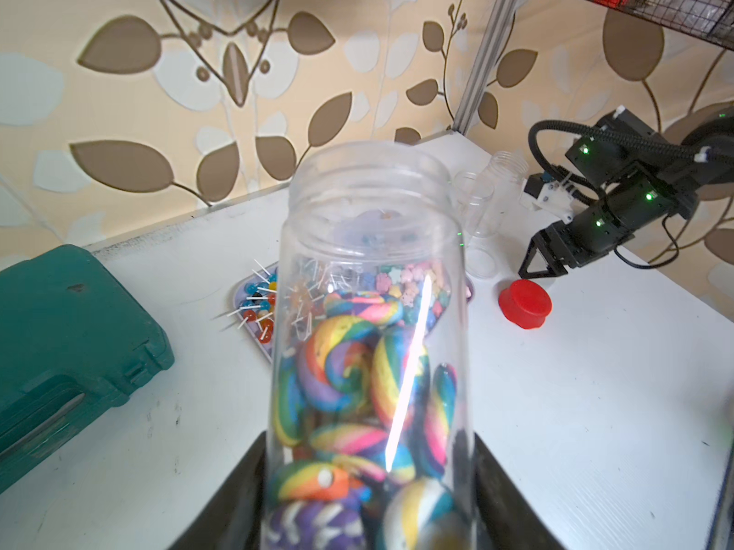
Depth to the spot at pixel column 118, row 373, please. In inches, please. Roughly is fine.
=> 12 in.
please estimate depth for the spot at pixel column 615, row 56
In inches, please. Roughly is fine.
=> 23 in.
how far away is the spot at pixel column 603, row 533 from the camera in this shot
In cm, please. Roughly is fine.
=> 32 cm.
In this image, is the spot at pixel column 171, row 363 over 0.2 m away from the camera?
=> Yes.
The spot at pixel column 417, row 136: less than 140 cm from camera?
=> Yes.
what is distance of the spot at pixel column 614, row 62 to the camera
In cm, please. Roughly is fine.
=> 58 cm.
